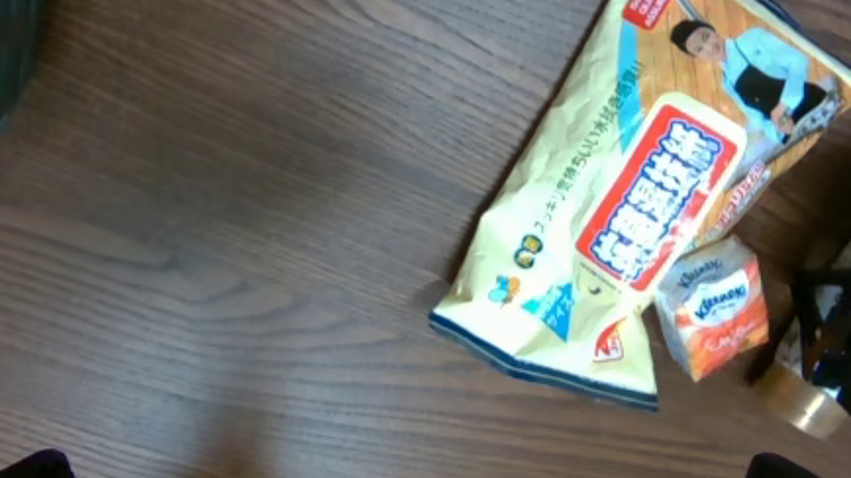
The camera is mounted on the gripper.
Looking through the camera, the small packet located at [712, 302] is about 13.4 in away.
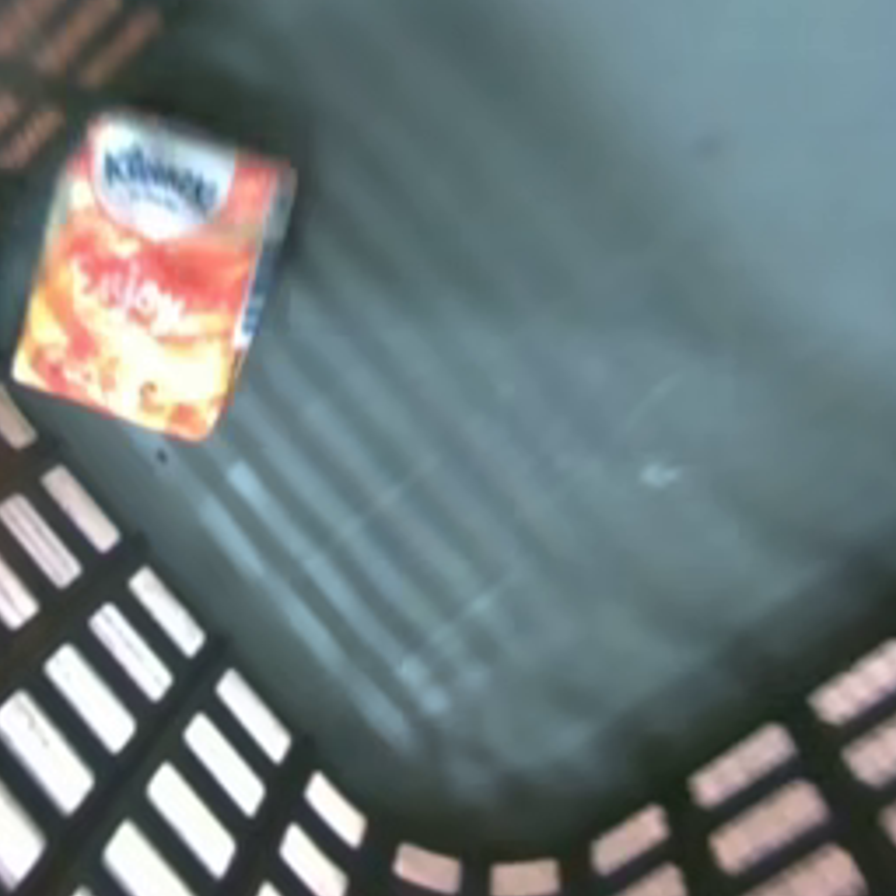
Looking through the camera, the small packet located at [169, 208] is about 11.3 in away.
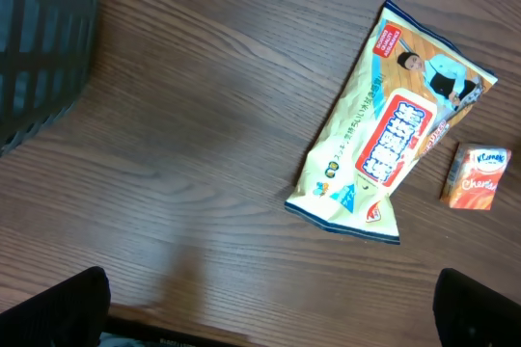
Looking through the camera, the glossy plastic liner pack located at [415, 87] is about 11.9 in away.
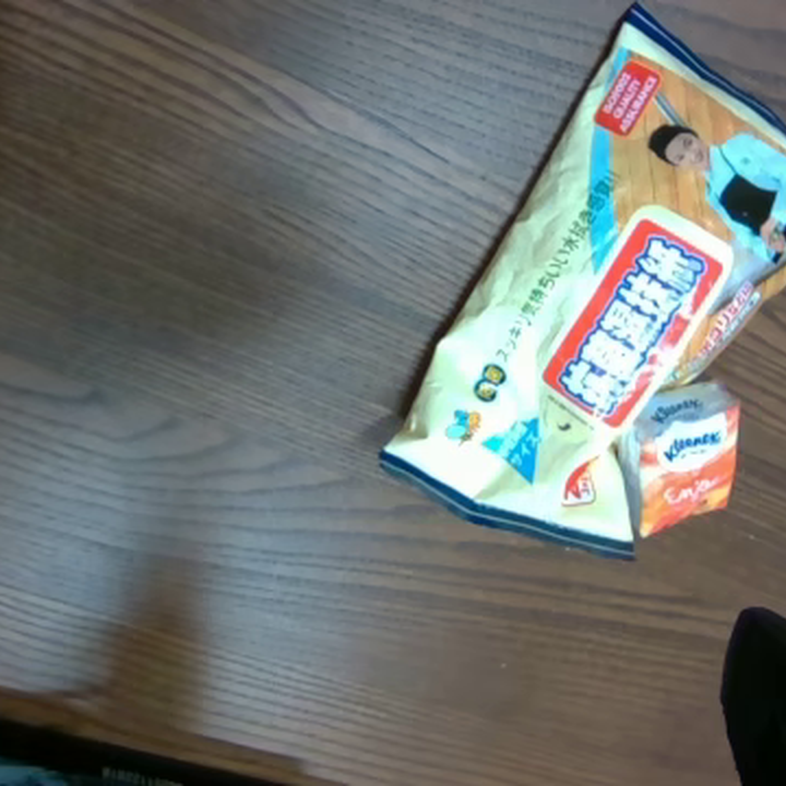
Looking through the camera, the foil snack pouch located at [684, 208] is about 12.7 in away.
